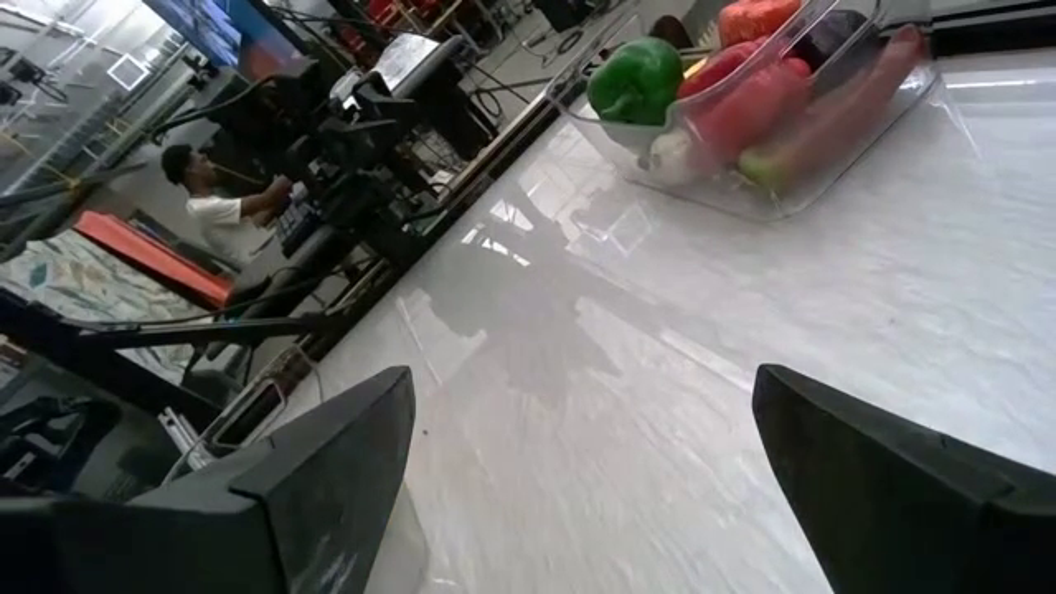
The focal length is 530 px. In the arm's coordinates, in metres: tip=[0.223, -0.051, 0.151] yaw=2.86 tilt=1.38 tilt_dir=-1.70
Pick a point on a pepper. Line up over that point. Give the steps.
Pepper: at (632, 88)
Spot straight below the gripper: below the picture
Error right in the picture: about 0.041 m
Error up in the picture: about 0.354 m
Picture right, in the arm's axes = (cos(yaw), sin(yaw)) = (cos(2.86), sin(2.86)) = (-0.961, 0.278)
Picture up, in the arm's axes = (-sin(yaw), cos(yaw)) = (-0.278, -0.961)
Move = error right * picture right + error up * picture up = 0.041 * (-0.961, 0.278) + 0.354 * (-0.278, -0.961) = (-0.138, -0.329) m
New position = tip + move = (0.223, -0.051) + (-0.138, -0.329) = (0.085, -0.380) m
Distance to move = sqrt((-0.138)^2 + (-0.329)^2) = 0.357 m
Already lined up (within 0.02 m)? 0.357 >= 0.02, so no
